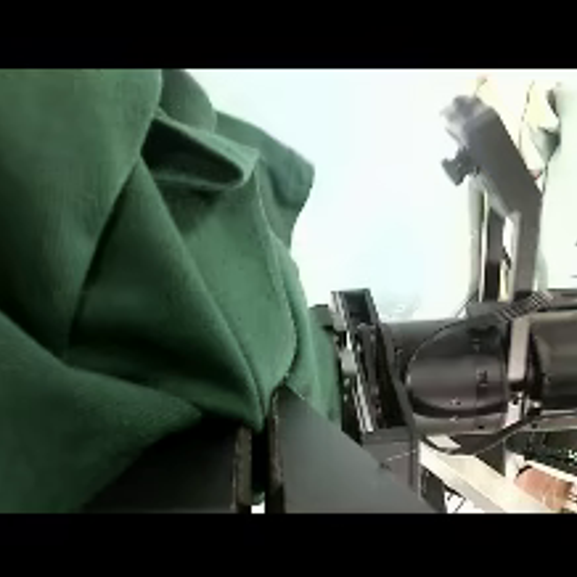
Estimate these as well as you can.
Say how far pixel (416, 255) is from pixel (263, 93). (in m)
The distance is about 0.243 m.

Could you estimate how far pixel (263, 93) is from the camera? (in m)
Depth: 0.348 m.

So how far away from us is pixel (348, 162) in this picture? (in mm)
Somewhere near 430 mm.

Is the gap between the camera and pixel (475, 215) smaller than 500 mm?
No.

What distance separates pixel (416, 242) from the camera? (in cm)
Roughly 53.7 cm.

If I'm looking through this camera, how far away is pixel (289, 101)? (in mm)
Approximately 367 mm.

